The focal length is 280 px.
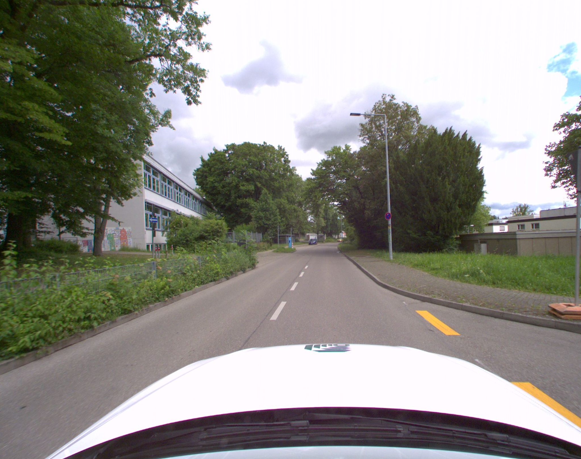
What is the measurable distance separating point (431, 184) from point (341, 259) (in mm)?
7640

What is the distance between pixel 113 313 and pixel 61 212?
11.1 metres

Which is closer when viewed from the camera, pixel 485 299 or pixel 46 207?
pixel 485 299

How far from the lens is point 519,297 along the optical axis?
18.6ft

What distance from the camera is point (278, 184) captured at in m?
56.7

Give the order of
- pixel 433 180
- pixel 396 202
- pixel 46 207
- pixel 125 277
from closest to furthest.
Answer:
pixel 125 277 → pixel 46 207 → pixel 433 180 → pixel 396 202

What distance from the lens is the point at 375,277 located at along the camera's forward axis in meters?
9.75

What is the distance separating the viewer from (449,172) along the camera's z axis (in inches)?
613

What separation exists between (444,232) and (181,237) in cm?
2242

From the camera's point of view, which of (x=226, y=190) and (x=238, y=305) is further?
(x=226, y=190)

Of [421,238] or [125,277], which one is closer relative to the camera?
[125,277]

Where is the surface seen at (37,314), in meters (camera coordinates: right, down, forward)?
(-3.49, 1.18, 4.30)

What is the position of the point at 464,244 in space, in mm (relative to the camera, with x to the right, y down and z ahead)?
(12081, 973, 17802)

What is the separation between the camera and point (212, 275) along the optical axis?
31.9ft

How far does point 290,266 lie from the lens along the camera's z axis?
15.7 meters

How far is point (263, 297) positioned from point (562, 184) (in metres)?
33.0

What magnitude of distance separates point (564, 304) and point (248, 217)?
52.3 m

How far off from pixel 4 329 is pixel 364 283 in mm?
8217

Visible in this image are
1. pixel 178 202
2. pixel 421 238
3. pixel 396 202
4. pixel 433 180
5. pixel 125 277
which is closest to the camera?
pixel 125 277

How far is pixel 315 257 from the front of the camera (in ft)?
74.6

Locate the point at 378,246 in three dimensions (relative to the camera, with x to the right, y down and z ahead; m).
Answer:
(10.55, 1.92, 31.68)

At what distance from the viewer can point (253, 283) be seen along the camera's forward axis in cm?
1013

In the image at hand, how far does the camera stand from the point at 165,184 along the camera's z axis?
34607mm
